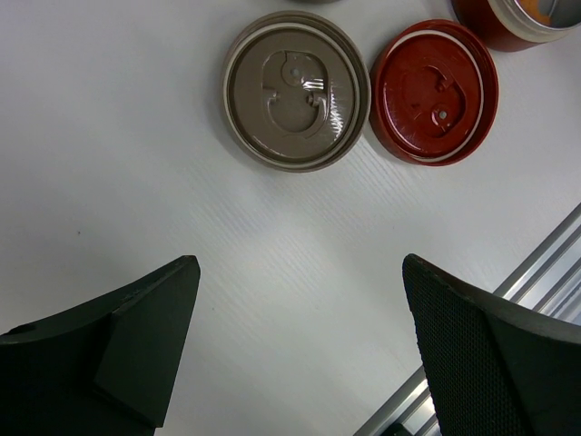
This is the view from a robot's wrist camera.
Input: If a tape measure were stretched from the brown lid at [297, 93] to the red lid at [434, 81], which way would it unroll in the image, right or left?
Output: right
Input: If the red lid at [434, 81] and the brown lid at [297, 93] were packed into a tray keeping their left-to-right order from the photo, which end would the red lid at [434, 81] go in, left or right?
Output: right
